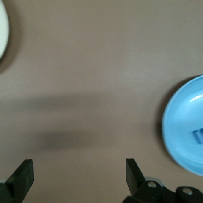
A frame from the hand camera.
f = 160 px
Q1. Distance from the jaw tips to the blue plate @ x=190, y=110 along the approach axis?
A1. About 155 mm.

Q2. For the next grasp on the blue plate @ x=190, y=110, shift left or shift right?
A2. I'm going with right.

